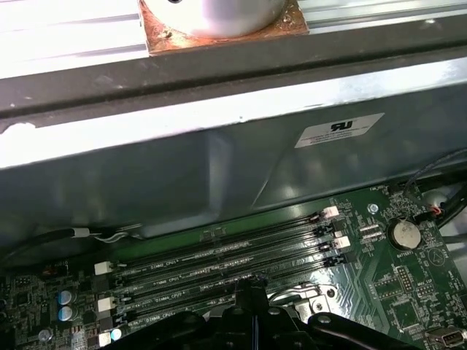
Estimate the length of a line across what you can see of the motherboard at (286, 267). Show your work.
Real size ≈ 28.7 cm
Edge pixels: (35, 267), (455, 267)
Apparent size = 455 - 35 = 420 px
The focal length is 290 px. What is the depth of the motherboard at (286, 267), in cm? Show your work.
Depth = focal length * real size / apparent size = 290 * 28.7 / 420 = 19.8 cm
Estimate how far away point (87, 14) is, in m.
0.274
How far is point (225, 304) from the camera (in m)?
0.184
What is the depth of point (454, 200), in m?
0.232
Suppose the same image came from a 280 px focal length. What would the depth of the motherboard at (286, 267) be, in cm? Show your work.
Depth = focal length * real size / apparent size = 280 * 28.7 / 420 = 19.1 cm
